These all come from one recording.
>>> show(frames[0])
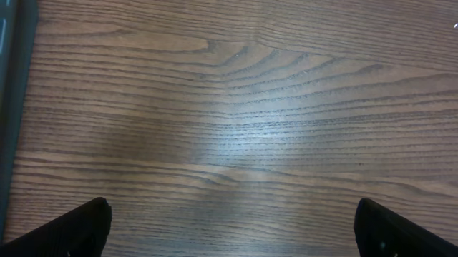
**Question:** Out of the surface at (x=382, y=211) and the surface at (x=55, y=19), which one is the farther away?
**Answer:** the surface at (x=55, y=19)

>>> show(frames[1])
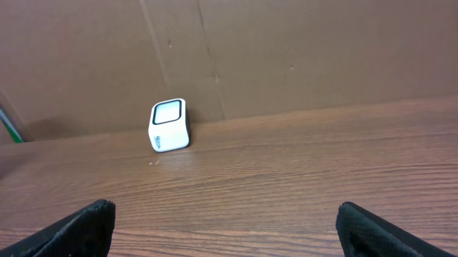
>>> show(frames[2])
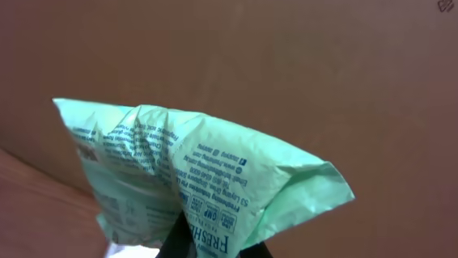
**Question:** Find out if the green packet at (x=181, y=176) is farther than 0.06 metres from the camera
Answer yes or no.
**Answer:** yes

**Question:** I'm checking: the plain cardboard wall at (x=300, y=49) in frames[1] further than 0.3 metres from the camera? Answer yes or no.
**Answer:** yes

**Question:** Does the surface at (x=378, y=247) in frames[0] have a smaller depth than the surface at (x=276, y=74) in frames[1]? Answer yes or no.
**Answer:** yes

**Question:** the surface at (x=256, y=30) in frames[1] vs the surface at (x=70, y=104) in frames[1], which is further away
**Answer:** the surface at (x=70, y=104) in frames[1]

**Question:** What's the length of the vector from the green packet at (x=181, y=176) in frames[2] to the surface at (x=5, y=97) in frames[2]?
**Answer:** 0.553 metres

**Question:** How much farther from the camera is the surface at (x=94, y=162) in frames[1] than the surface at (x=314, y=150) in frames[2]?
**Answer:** 0.221 metres

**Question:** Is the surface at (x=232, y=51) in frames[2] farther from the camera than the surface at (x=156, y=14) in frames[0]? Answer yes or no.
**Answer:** yes

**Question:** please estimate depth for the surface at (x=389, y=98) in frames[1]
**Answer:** 0.545 metres

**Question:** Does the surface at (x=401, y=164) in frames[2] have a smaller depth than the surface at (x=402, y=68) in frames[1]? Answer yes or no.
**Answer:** yes

